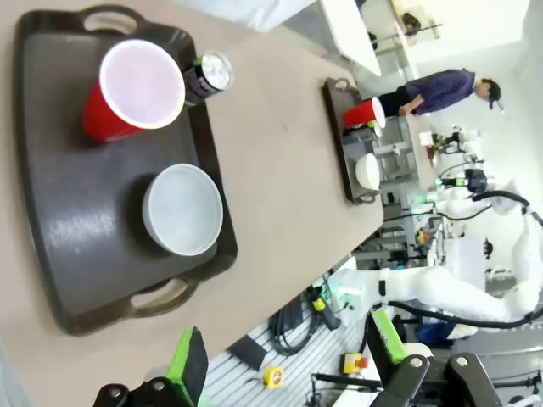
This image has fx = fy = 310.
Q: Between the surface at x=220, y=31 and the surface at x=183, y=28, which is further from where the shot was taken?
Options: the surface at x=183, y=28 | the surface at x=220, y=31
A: the surface at x=220, y=31
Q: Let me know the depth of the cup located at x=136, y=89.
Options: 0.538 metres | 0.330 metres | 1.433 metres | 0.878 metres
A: 0.330 metres
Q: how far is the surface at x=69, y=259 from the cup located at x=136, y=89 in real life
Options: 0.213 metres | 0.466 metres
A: 0.213 metres
